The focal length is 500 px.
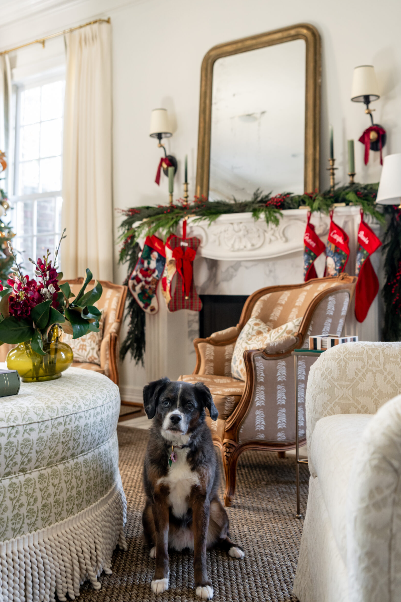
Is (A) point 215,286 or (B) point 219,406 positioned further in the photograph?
(A) point 215,286

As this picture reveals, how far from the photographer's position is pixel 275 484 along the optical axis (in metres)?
2.54

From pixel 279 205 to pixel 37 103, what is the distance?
3.39 metres

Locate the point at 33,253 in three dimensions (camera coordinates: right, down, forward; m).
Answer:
(-1.82, -0.52, 5.50)

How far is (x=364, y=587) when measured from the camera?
87 centimetres

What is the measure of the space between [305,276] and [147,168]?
1886 mm

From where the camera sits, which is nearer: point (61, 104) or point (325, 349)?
point (325, 349)

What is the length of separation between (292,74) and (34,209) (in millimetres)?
3158

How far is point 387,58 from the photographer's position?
335 centimetres

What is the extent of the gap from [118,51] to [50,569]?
14.6ft

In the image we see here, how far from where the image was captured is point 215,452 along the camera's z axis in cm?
171

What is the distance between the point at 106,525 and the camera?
66.5 inches

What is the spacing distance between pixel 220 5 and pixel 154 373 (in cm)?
304

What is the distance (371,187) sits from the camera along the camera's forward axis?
326 cm

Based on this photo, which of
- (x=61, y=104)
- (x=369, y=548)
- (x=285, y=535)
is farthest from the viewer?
(x=61, y=104)

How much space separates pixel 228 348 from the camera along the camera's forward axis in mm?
2996

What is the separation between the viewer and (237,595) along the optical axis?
5.02 ft

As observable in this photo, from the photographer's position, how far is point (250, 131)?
3.84 m

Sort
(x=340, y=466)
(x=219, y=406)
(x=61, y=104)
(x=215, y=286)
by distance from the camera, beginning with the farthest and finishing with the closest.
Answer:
(x=61, y=104)
(x=215, y=286)
(x=219, y=406)
(x=340, y=466)

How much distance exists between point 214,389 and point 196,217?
1.75m

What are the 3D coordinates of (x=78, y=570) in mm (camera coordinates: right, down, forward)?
(-371, 819, 1530)

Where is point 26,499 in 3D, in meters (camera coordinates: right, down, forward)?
(-0.49, 0.55, 1.40)
